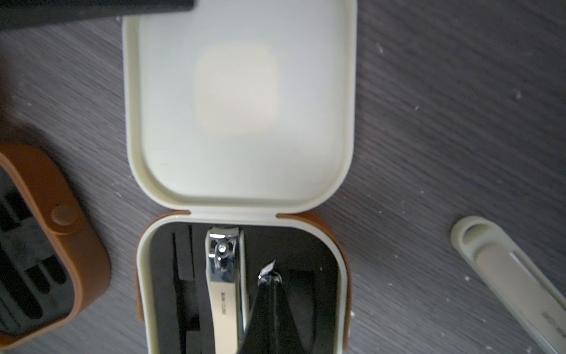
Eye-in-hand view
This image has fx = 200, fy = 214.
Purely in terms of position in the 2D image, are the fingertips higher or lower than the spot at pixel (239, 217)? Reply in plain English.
In the 2D image, the fingertips appear lower than the spot at pixel (239, 217).

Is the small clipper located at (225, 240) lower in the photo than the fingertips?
No.

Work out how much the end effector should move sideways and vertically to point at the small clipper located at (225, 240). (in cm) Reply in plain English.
Move 2.5 cm to the left and 2.2 cm up.

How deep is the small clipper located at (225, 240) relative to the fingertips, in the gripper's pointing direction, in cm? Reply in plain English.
Approximately 0.9 cm.

